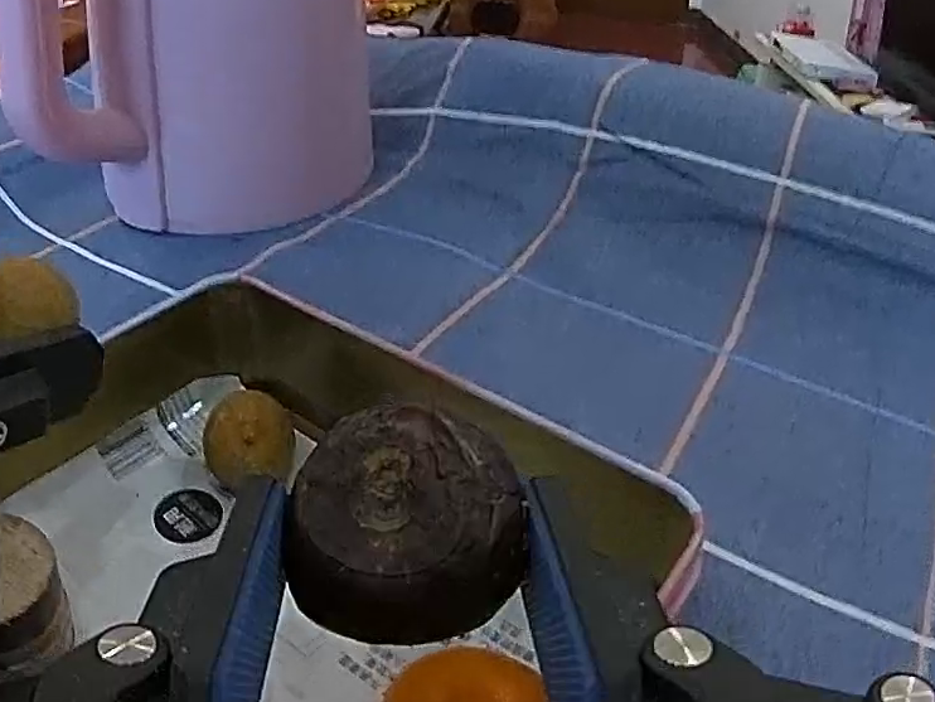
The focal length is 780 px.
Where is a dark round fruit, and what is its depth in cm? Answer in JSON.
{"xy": [403, 546], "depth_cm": 10.5}
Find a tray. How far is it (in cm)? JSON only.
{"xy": [326, 371], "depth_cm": 21.0}
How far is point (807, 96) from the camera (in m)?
1.745
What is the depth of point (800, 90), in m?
1.789
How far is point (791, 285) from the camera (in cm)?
27.4
